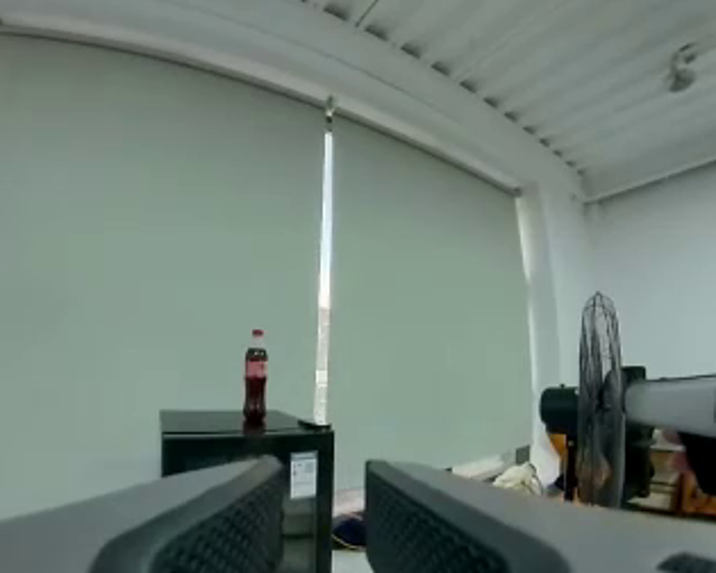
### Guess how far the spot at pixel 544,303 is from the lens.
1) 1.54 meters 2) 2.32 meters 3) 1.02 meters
2

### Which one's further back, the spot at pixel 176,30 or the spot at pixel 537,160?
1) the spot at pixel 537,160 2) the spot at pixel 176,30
1

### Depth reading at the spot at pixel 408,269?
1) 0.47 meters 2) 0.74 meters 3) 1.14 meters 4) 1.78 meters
4

